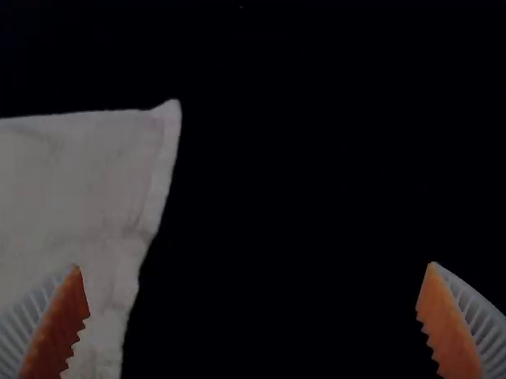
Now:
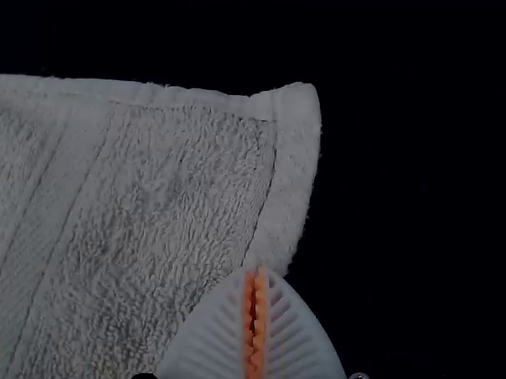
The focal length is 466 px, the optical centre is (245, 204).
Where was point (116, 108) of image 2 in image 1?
[90, 123]
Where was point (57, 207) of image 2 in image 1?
[66, 170]
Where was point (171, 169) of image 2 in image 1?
[118, 144]
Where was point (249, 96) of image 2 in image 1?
[149, 110]
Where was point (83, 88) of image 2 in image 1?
[71, 116]
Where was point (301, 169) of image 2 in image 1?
[175, 133]
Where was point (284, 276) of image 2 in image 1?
[170, 178]
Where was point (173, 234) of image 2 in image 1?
[121, 169]
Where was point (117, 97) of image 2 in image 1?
[89, 118]
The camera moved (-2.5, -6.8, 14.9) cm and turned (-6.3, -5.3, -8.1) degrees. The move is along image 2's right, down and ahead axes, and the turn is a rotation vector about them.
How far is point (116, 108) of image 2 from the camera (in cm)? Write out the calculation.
Match in image 1: (90, 123)
Lens distortion: too large to triangulate
Estimated depth ≈ 14.7 cm
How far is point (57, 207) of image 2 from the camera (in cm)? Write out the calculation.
Match in image 1: (66, 170)
Lens distortion: too large to triangulate
Estimated depth ≈ 13.5 cm
